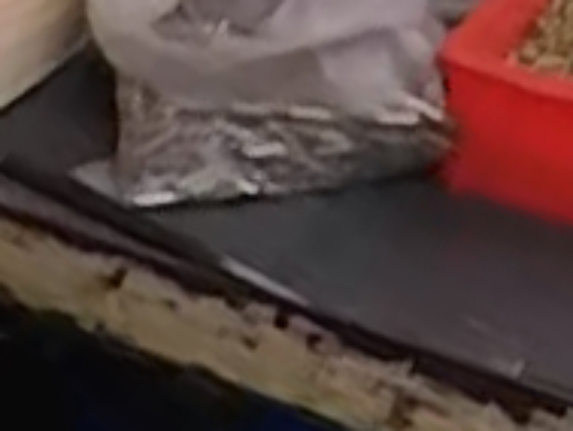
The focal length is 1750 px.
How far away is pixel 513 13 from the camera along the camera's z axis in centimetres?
74.8

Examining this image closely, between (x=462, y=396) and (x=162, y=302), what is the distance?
0.108 meters

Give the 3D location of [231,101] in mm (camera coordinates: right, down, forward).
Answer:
(-19, -40, 622)

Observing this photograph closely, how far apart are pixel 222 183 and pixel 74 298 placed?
2.91 inches

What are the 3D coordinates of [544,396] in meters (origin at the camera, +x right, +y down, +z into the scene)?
(0.081, 0.057, 0.553)

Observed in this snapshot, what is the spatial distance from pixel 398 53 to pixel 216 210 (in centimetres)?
8.6

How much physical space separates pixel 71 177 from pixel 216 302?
85mm

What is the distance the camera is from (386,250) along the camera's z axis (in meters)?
0.632

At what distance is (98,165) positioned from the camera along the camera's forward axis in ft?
2.104

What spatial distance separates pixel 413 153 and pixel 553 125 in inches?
2.03

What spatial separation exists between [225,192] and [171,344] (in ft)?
0.233

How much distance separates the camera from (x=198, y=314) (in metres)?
0.591

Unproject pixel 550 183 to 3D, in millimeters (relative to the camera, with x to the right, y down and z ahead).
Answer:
(96, -11, 644)

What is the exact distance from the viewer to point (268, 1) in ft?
2.329

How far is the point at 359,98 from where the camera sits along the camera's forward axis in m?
0.630

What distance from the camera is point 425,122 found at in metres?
0.638

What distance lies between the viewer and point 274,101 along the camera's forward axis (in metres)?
0.623

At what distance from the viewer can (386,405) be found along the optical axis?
57.9 centimetres

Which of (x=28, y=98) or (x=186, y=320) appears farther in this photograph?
(x=28, y=98)
